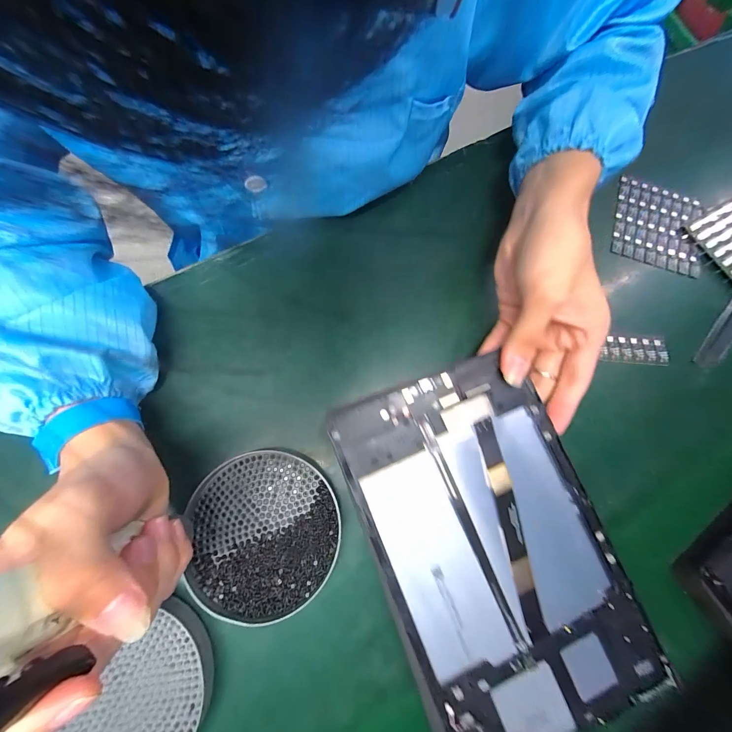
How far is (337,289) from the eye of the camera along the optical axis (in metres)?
0.308

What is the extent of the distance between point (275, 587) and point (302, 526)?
0.143 feet

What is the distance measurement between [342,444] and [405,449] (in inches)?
1.76

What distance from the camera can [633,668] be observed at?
201 mm

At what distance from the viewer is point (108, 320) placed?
0.739 ft

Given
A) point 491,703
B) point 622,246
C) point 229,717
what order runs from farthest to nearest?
point 622,246
point 229,717
point 491,703

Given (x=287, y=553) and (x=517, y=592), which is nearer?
(x=517, y=592)

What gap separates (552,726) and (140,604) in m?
0.259

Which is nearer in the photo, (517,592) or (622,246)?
(517,592)

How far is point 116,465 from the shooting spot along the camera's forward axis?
171 mm

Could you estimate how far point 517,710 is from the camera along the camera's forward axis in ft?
0.636

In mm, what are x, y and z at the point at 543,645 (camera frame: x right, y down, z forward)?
(116, 182, 201)

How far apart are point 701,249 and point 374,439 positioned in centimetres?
42.3

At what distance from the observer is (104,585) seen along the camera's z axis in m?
0.125

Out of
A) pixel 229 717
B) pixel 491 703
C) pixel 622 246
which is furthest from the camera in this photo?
pixel 622 246

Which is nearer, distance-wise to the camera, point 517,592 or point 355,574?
point 517,592

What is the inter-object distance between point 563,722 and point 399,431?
21.0 cm

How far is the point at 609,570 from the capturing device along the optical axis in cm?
21.2

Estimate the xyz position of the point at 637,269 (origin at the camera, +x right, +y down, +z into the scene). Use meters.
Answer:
(0.291, -0.104, 0.330)

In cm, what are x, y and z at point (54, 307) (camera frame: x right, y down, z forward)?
(-21.0, -4.0, 20.7)

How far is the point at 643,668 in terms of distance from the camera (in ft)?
0.658

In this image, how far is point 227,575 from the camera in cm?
22.7

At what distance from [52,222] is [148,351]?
0.446 ft
